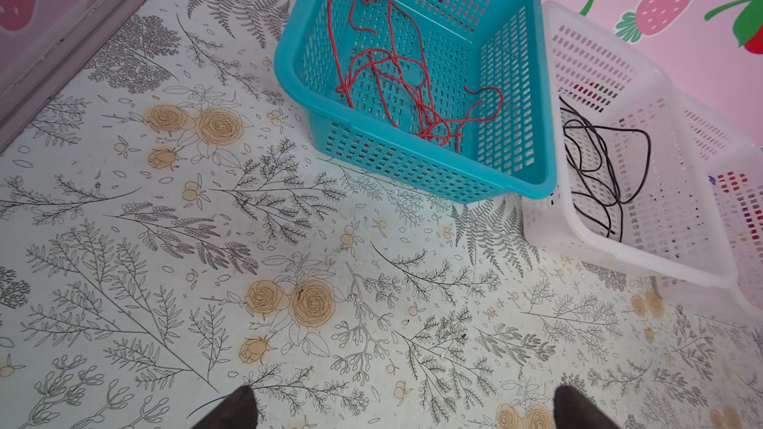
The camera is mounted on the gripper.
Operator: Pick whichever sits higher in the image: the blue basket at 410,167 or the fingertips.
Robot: The blue basket at 410,167 is higher in the image.
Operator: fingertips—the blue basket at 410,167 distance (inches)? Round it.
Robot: 9 inches away.
